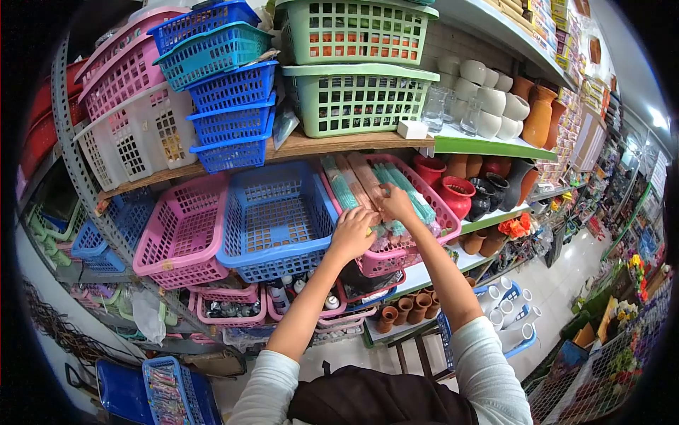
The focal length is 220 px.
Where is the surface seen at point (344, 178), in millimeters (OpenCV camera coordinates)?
(-11, -106, 634)

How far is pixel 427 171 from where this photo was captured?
0.74 metres

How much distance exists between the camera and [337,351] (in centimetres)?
122.0

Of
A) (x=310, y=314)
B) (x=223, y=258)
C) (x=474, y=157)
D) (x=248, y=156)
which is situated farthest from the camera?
(x=474, y=157)

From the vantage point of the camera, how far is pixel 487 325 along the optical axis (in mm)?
287

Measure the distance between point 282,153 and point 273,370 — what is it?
1.227ft

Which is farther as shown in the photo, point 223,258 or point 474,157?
point 474,157

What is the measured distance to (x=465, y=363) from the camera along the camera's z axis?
0.25 metres

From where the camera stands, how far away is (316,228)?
0.69 metres

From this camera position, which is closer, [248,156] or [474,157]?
[248,156]

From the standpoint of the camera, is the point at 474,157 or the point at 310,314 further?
the point at 474,157

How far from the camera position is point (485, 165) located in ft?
2.64

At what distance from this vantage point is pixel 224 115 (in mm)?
276

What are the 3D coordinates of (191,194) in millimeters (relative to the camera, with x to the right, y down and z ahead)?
(-596, -76, 670)

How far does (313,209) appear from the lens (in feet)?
2.41

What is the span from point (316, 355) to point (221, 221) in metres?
1.18

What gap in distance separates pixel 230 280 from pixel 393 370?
1.17m

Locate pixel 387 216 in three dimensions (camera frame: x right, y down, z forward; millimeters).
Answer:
(94, 6, 518)

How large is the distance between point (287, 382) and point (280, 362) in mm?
46

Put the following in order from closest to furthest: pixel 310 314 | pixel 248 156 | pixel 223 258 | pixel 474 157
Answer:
pixel 248 156 → pixel 310 314 → pixel 223 258 → pixel 474 157

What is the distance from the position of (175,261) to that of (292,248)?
0.970 ft

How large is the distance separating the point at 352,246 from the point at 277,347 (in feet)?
0.83

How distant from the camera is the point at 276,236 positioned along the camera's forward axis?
2.163 feet
